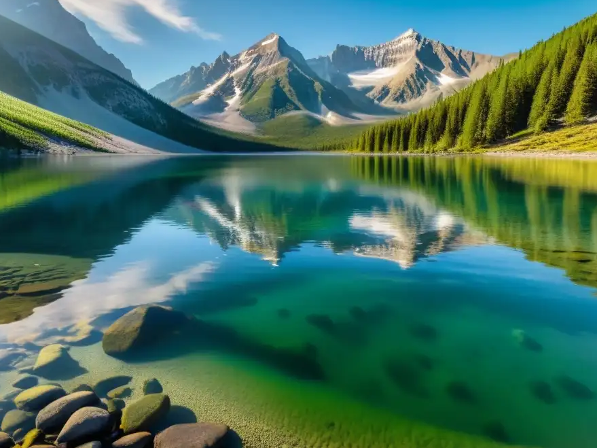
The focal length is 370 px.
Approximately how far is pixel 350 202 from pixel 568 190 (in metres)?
26.0

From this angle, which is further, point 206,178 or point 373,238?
point 206,178

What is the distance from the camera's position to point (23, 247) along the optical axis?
2152 cm

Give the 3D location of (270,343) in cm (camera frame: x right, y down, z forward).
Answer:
(-85, 361, 1149)

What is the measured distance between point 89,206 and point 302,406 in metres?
35.4

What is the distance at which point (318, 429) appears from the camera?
312 inches

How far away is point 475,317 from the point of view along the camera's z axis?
13.4 meters

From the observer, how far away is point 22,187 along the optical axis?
51.1 metres

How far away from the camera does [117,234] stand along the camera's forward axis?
26.0 meters

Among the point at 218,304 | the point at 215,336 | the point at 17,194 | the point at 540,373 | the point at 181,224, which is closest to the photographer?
the point at 540,373

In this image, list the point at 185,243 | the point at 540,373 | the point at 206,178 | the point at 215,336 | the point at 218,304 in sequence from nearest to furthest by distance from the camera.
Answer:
the point at 540,373 < the point at 215,336 < the point at 218,304 < the point at 185,243 < the point at 206,178

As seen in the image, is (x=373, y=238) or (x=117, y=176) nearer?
(x=373, y=238)

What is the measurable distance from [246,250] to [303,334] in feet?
35.2

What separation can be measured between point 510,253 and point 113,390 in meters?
20.4

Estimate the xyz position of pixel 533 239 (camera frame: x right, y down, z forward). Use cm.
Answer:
(1470, 96, 2375)

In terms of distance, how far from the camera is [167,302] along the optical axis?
47.4 feet

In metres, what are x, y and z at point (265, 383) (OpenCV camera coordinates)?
(-0.84, 3.96, 9.51)

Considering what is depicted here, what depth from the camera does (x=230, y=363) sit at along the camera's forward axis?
10367 mm

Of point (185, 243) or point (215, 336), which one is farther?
point (185, 243)

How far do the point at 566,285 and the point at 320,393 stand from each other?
1287cm

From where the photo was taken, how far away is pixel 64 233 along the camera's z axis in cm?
2546

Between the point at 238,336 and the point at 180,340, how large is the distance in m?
1.75

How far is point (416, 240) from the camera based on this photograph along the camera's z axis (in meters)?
24.1
